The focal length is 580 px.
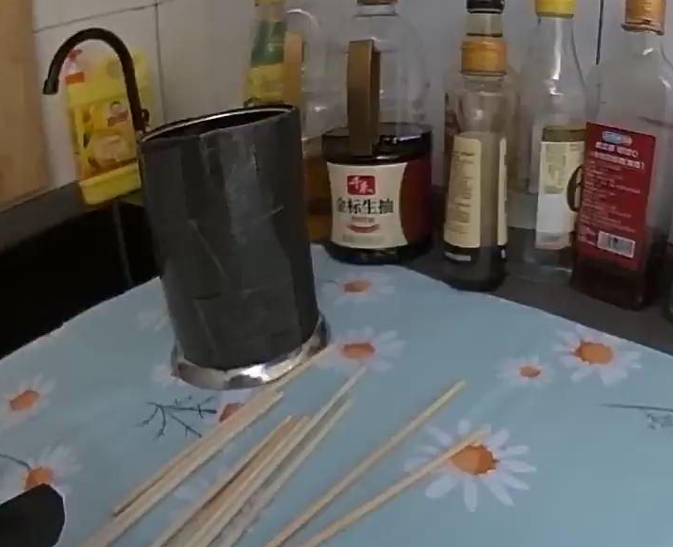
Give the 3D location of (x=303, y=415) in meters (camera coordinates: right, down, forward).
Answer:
(-0.021, 0.083, 0.339)

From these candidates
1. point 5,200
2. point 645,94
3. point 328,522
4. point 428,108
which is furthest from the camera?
point 5,200

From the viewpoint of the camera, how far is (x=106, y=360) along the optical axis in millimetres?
434

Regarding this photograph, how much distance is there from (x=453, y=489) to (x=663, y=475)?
11.3cm

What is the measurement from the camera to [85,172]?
0.898 meters

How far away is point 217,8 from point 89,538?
76.7cm

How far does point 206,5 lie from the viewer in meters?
0.831

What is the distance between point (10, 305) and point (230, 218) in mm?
672

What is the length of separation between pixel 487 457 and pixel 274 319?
163 millimetres

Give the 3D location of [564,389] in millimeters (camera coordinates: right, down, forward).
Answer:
(140, 70, 333)

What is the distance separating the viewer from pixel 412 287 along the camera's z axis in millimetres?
484

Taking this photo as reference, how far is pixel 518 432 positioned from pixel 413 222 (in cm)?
26.3

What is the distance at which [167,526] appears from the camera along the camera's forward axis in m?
0.268

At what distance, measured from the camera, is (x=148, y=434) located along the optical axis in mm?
342

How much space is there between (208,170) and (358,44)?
203mm

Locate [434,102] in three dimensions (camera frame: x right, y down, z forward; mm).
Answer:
(89, -173, 561)

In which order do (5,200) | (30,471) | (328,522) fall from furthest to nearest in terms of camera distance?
(5,200) → (30,471) → (328,522)

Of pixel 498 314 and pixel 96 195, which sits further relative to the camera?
pixel 96 195

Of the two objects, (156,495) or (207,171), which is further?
(207,171)

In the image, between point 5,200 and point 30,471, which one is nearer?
point 30,471

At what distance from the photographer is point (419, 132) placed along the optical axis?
50.4cm

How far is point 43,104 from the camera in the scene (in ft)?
2.810

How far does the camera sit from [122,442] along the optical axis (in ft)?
1.104
